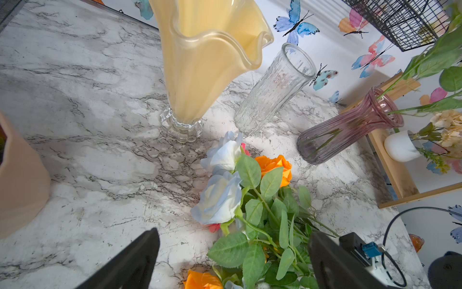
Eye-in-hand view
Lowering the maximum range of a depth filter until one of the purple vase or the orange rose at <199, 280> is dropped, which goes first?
the purple vase
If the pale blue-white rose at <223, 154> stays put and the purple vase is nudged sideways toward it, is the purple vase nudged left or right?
left
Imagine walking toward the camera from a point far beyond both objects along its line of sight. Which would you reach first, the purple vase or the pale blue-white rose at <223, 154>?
the purple vase
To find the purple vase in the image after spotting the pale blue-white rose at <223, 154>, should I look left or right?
right
